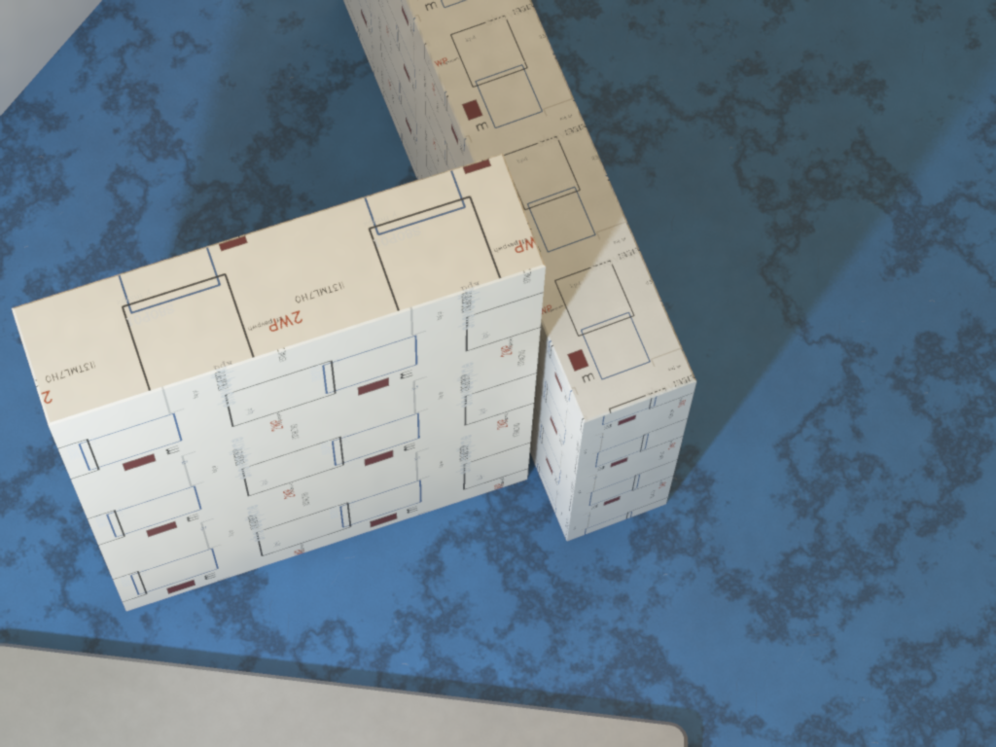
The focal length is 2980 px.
<question>Need depth of the box at (297, 380) from the camera. Round it.</question>
<answer>Depth: 4 ft.</answer>
<question>Find the depth of the surface at (635, 44). Round it.</question>
<answer>Approximately 5 ft.</answer>
<question>Need depth of the surface at (155, 542) from the camera. Round it.</question>
<answer>Around 4 ft.</answer>
<question>how far away is the surface at (62, 378) from the camera in this shot
Round it.</question>
<answer>Maybe 4 ft.</answer>
<question>Find the distance between the surface at (676, 321) and the camera. Round it.</question>
<answer>The surface at (676, 321) sits about 5 ft away.</answer>
<question>Camera distance of the surface at (269, 719)? Round it.</question>
<answer>5 ft.</answer>
